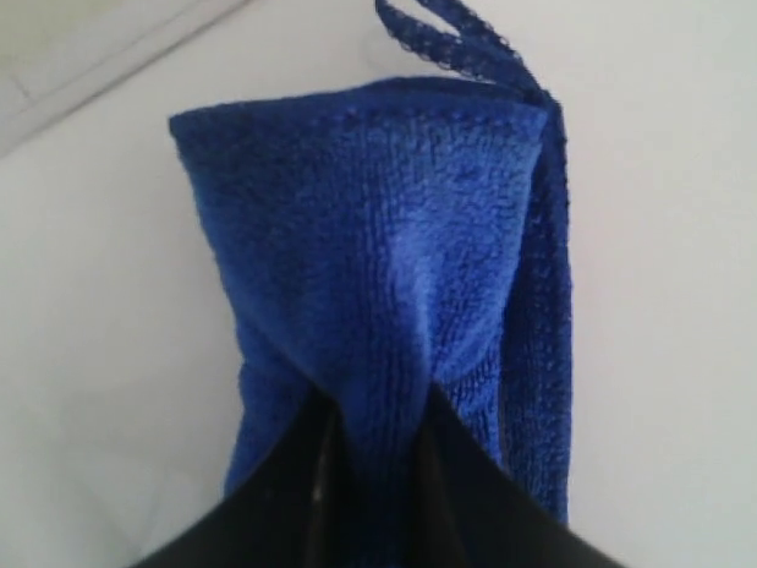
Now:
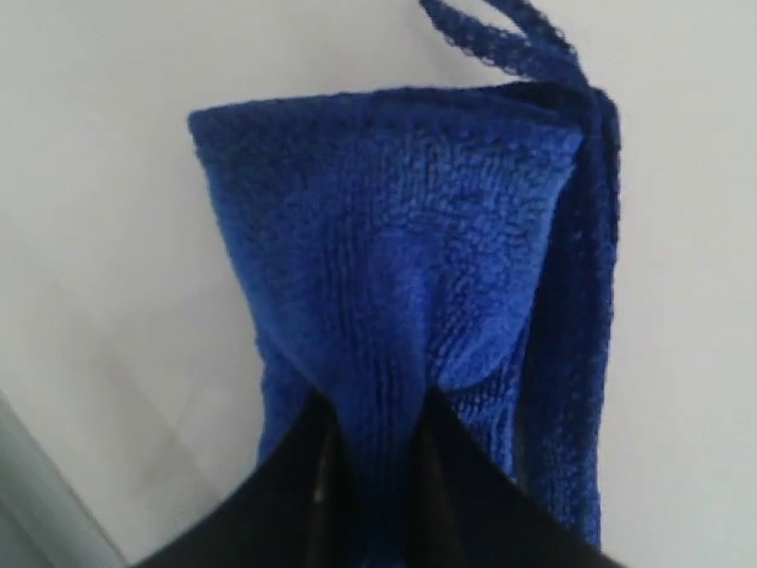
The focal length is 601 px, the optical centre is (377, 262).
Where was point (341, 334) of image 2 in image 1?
moved
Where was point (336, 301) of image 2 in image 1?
moved
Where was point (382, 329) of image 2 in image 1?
moved
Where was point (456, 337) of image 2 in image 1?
moved
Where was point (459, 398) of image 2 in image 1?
moved
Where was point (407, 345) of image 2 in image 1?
moved
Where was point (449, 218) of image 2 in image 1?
moved
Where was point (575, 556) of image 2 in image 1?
on the gripper
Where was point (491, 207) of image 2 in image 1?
moved
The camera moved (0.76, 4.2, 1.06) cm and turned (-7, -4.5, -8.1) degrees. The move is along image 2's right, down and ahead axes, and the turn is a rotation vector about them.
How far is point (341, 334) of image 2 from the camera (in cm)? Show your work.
In image 1: it moved, so can't triangulate
Depth by eye ≈ 9.5 cm
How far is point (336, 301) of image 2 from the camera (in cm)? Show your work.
In image 1: it moved, so can't triangulate
Depth by eye ≈ 9.6 cm
